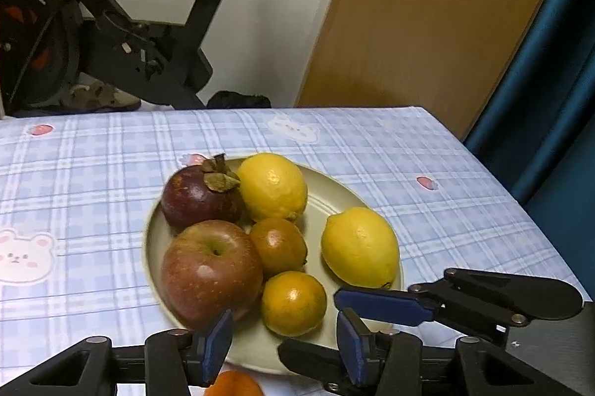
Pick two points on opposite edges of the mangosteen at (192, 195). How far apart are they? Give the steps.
True size ≈ 5.4 cm
Endpoints: (161, 203), (239, 185)
Size in the image = √((239 - 161)² + (203 - 185)²) = 80 px
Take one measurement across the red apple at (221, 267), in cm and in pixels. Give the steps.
True size ≈ 6.1 cm
Endpoints: (160, 294), (256, 252)
Size in the image = √((256 - 160)² + (294 - 252)²) = 105 px
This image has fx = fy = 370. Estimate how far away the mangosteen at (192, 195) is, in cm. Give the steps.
Distance from the camera = focal length × true size / size in the image = 370 × 5.4 / 80 = 25.0 cm
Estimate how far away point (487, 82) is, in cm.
51.7
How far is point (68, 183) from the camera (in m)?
0.277
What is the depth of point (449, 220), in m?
0.376
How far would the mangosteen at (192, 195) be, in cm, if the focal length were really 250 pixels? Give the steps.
Distance from the camera = focal length × true size / size in the image = 250 × 5.4 / 80 = 16.9 cm
